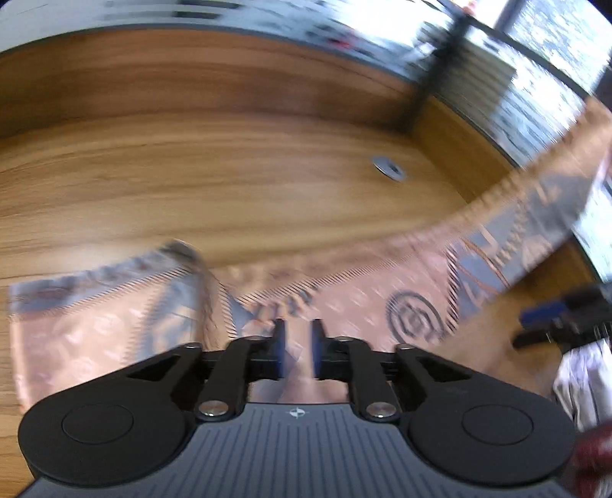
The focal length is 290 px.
the spot at <185, 251> depth	21.1 cm
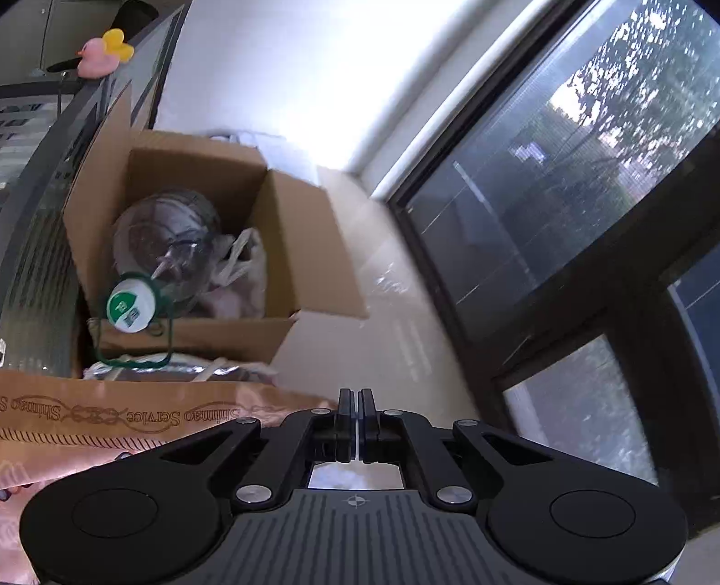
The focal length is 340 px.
the spot at <419, 321> depth	89.5 cm
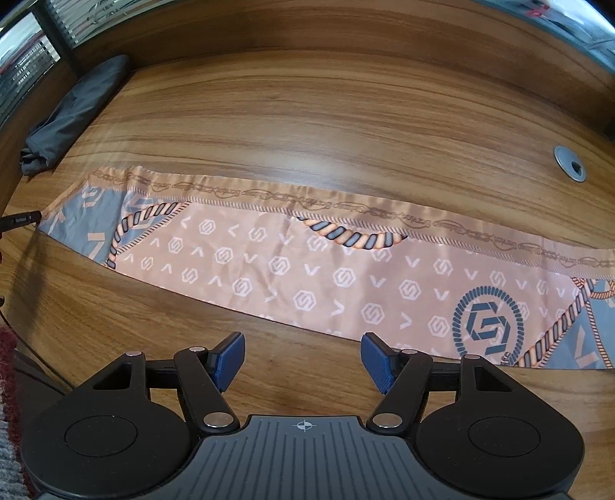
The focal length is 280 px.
the spot at <369, 387> depth	20.2 cm
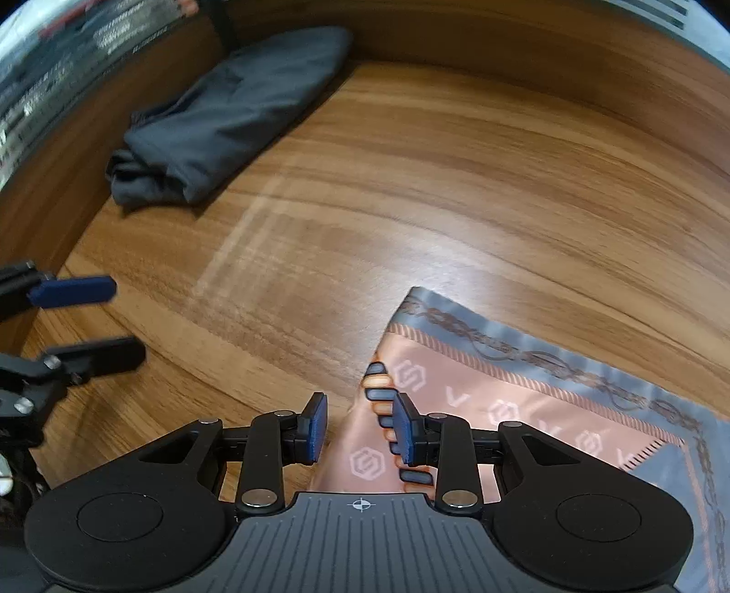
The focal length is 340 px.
the spot at <651, 270> depth	19.3 cm
